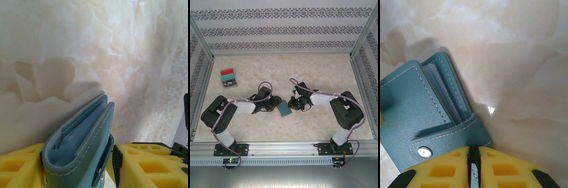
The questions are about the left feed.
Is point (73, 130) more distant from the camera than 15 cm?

No.

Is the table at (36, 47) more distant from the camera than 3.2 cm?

Yes.

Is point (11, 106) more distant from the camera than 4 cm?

Yes.

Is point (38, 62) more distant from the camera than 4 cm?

Yes.

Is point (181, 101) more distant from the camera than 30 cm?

Yes.

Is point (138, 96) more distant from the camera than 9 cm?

Yes.

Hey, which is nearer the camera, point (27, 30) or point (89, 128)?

point (27, 30)

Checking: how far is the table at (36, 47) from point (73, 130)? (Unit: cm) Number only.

5.3

